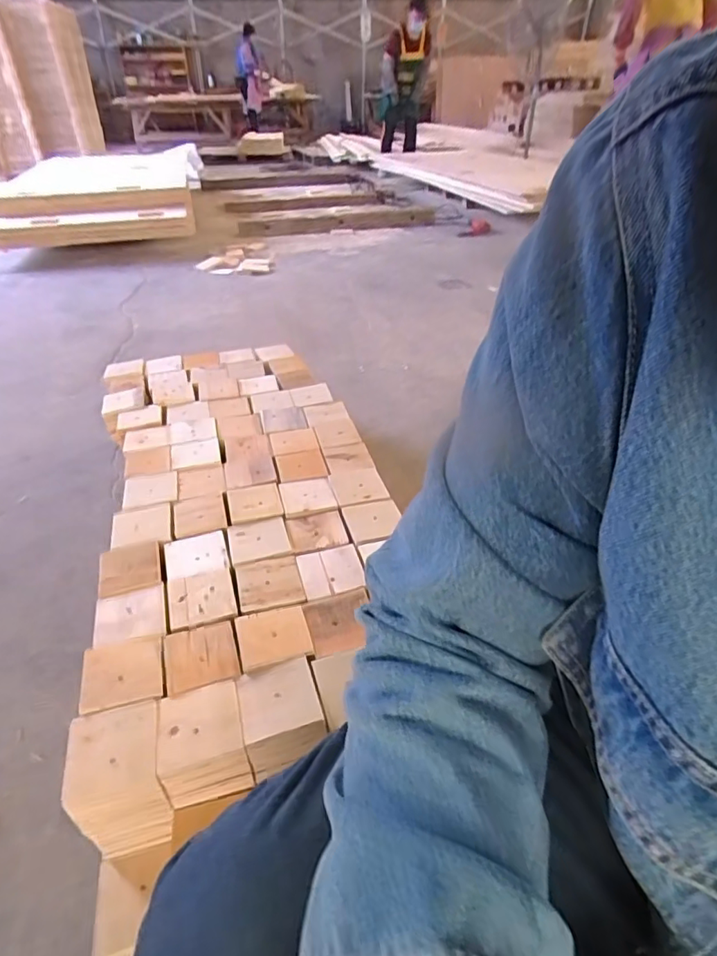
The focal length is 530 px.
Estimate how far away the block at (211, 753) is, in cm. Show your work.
Endpoints: (190, 692), (211, 801)
True size ≈ 13.2 cm
Apparent size = √((211 − 190)² + (801 − 692)²) = 111 px
Depth = focal length × true size ÷ apparent size = 530 × 13.2 ÷ 111 = 63.0 cm
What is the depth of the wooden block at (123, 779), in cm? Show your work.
Endpoints: (116, 708), (116, 859)
True size ≈ 17.6 cm
Apparent size = 859 − 708 = 151 px
Depth = focal length × true size ÷ apparent size = 530 × 17.6 ÷ 151 = 61.8 cm
